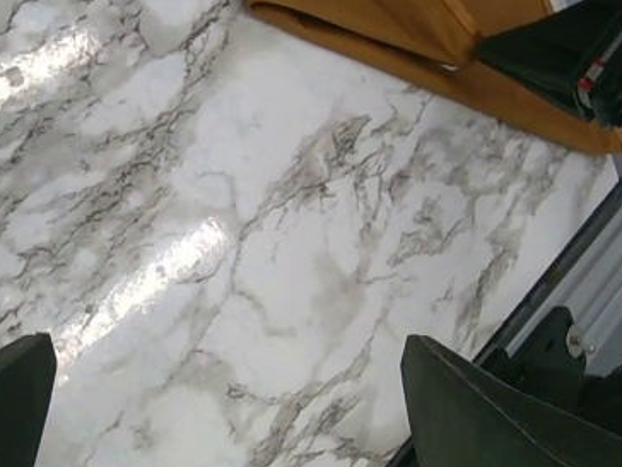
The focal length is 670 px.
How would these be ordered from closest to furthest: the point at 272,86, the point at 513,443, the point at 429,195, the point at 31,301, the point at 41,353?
the point at 513,443 → the point at 41,353 → the point at 31,301 → the point at 272,86 → the point at 429,195

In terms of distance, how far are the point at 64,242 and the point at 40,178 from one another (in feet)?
0.105

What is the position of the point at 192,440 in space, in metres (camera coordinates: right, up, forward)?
(-0.065, -0.113, 0.357)

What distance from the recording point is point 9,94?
0.984ft

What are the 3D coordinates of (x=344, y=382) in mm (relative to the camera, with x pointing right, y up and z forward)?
(21, -97, 435)

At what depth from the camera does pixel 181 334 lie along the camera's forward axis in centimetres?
35.6

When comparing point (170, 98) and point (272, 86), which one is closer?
point (170, 98)

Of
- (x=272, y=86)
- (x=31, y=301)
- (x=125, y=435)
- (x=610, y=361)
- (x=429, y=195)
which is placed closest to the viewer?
(x=31, y=301)

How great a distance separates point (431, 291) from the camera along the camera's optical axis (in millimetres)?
498

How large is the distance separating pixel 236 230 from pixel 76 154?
10.2 cm

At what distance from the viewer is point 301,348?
0.412 metres

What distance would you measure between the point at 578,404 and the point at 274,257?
25.7cm

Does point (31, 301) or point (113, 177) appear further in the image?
point (113, 177)

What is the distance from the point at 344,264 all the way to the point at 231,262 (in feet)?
0.294

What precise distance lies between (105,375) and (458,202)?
305 millimetres

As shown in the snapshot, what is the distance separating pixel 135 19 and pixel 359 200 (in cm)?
18.4

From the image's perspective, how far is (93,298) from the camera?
323 millimetres

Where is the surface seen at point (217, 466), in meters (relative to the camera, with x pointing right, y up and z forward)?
(-0.052, -0.131, 0.367)

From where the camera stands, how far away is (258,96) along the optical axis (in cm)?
39.8

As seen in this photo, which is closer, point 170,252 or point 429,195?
point 170,252

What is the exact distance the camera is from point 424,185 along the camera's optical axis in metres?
0.496

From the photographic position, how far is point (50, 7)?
315 mm

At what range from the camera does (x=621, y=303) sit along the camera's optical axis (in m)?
0.687
